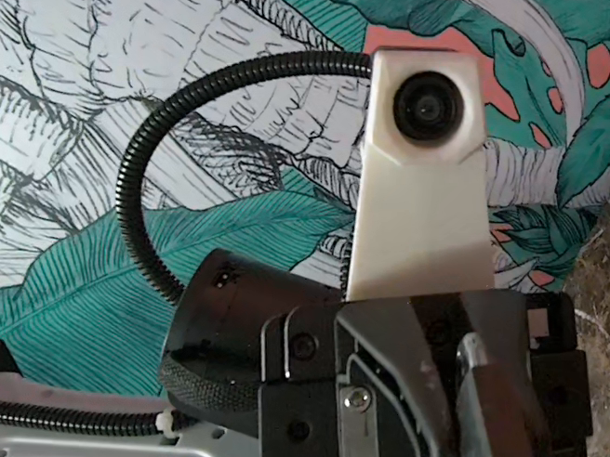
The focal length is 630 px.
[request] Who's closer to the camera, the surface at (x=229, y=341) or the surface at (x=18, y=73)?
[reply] The surface at (x=229, y=341)
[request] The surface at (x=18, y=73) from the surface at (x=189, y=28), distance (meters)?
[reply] Around 0.160 metres
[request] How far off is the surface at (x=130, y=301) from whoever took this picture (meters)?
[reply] Around 0.772 metres
